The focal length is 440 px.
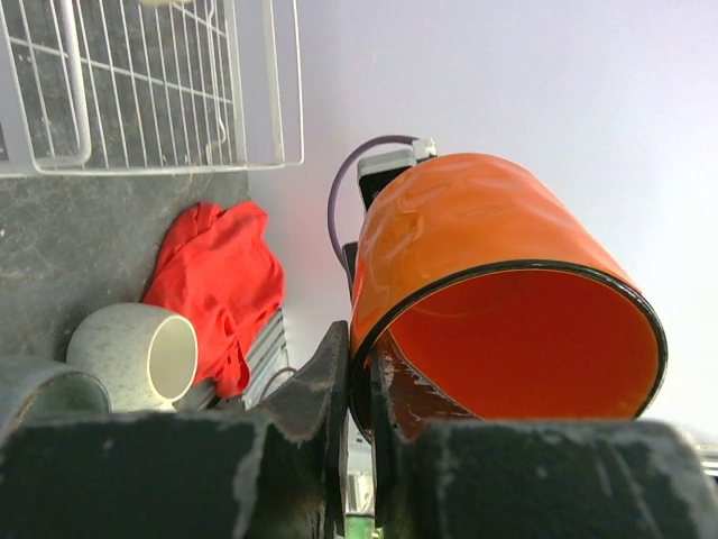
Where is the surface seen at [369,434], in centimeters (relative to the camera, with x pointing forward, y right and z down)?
(12.6, 0.1, 4.8)

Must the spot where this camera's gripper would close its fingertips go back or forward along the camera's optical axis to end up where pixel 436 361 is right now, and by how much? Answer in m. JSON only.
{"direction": "forward", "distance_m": 0.019}

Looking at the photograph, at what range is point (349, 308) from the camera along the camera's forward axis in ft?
2.870

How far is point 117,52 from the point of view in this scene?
0.441 metres

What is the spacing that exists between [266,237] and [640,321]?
777 mm

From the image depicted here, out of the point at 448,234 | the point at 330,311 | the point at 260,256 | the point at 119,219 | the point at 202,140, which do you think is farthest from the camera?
the point at 330,311

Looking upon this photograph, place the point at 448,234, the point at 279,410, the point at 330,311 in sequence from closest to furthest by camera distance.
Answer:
the point at 279,410, the point at 448,234, the point at 330,311

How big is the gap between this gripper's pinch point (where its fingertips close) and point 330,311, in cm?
74.2

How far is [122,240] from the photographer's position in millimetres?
448

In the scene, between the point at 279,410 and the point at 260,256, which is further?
the point at 260,256

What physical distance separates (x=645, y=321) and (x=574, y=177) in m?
0.688

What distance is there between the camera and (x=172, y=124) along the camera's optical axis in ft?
1.757

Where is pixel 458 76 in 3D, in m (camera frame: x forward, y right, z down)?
(0.703, 0.149, -0.309)

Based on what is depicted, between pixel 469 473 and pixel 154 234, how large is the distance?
20.88 inches

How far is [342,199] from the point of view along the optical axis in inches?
31.56

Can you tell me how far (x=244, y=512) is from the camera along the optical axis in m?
0.033

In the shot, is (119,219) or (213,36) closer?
(119,219)

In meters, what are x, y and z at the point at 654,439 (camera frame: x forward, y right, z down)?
(0.033, 0.022, 0.013)

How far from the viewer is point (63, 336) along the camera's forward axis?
0.374 meters

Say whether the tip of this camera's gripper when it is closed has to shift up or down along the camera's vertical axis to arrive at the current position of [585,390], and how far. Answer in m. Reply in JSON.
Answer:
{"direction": "down", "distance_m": 0.021}

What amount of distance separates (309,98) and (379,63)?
132 millimetres

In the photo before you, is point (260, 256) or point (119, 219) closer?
point (119, 219)

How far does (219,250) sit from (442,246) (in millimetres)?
507

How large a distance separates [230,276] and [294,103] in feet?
1.110

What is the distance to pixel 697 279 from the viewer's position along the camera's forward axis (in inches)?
29.76

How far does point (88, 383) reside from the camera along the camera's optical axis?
0.960 feet

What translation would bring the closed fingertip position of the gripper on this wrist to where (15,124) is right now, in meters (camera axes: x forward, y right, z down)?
(0.073, -0.177, -0.093)
